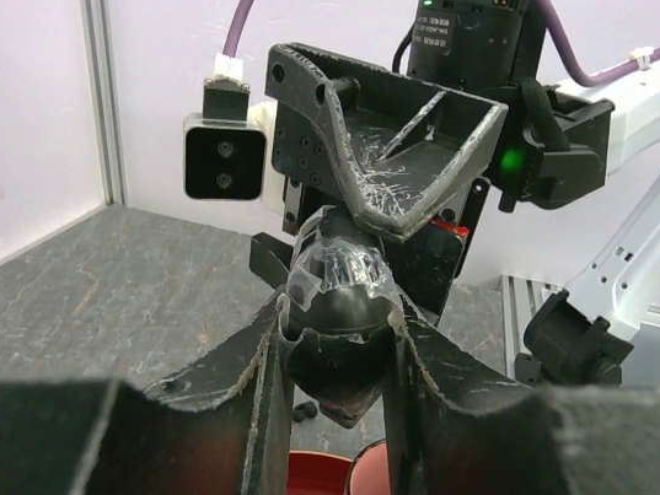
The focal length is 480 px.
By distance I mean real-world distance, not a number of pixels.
How far is the spot at 310,353 away from the spot at 74,123? No need to be exact. Tell me briefly.
0.86 m or so.
How far is the spot at 536,222 away from the charging case @ 339,295? No need to be exact. Tell me briefly.
0.73 m or so.
How far is the spot at 396,107 away from the spot at 451,257? No need to be exact. Tell me briefly.
0.07 m or so.
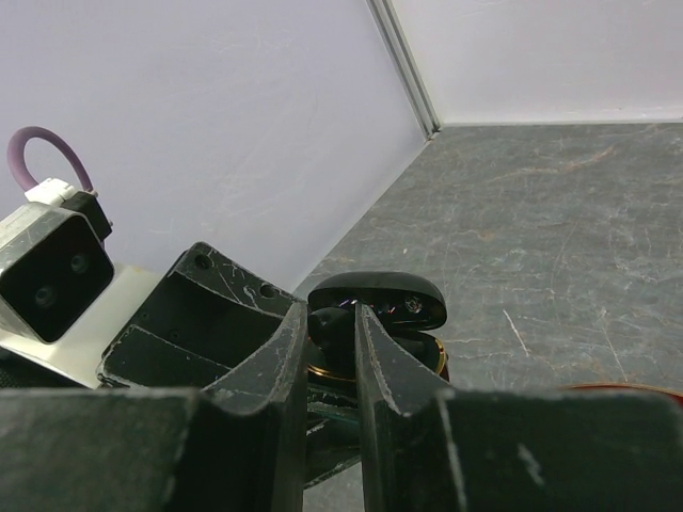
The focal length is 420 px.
How far is the earbud @ 326,323 away from the spot at 592,118? No need to be exact. Tell me briefly.
0.70 m or so.
How far is the spot at 347,384 away from the spot at 211,363? No need to be exact. Tell me briefly.
0.05 m or so.
How far is the spot at 287,243 away from the spot at 291,179? No need to be exact. Tell me briefly.
0.12 m or so.
